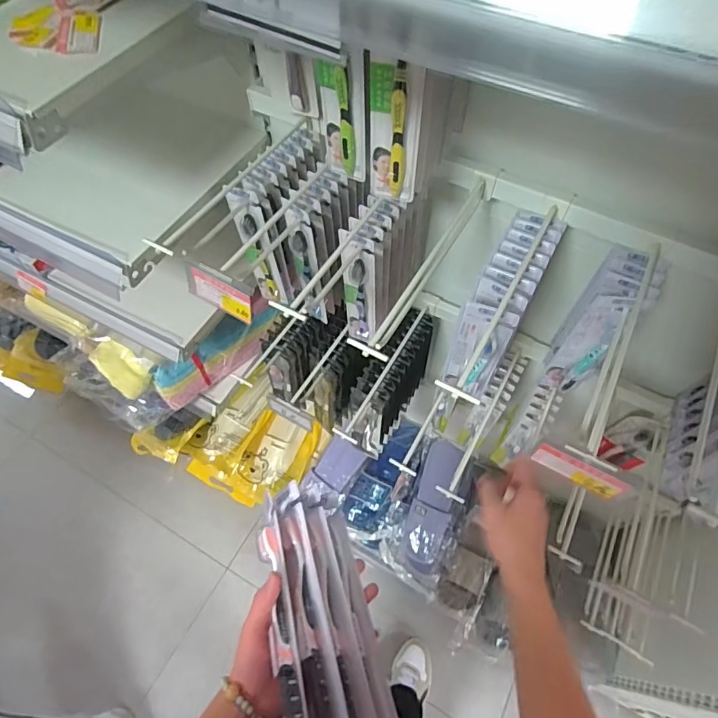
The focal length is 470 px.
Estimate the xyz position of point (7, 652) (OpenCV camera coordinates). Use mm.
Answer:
(-950, 795, 1274)

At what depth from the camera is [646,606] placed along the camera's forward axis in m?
0.590

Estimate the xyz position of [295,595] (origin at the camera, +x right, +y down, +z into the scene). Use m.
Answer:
(-0.062, 0.227, 0.453)

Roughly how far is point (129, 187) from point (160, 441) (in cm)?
79.7

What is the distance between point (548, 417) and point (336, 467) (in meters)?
0.686

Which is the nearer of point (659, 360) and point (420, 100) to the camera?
point (420, 100)

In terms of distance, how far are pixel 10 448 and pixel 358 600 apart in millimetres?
1636

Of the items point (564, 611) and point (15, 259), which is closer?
point (15, 259)

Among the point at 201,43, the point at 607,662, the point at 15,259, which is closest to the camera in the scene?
the point at 201,43

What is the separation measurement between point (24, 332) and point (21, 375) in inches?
5.67

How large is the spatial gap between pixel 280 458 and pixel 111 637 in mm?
693

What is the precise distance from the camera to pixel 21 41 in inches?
18.15

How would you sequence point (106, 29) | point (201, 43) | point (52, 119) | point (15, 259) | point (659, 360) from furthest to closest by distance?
1. point (15, 259)
2. point (659, 360)
3. point (201, 43)
4. point (106, 29)
5. point (52, 119)

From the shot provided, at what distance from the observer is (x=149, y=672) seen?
1.250 metres

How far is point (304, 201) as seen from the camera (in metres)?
0.548

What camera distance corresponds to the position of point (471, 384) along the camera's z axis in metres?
0.584

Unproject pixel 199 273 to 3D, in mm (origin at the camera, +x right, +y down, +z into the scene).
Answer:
(-157, -84, 463)

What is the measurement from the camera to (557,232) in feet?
1.733

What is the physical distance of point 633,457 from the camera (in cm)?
79.3

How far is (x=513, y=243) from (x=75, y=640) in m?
1.528

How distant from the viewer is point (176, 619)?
1318 millimetres

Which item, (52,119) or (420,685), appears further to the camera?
(420,685)

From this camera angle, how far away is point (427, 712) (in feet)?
3.812
